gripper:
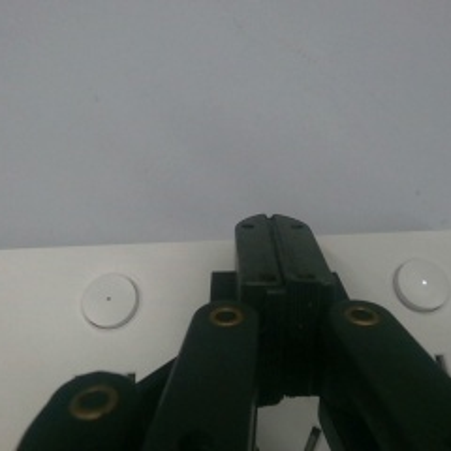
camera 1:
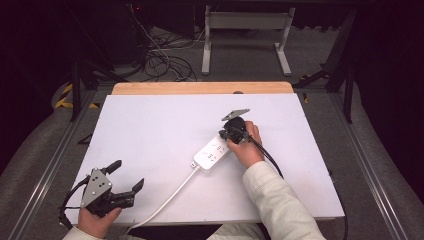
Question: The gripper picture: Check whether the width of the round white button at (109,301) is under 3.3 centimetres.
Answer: yes

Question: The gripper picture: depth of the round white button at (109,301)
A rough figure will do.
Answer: 11 centimetres

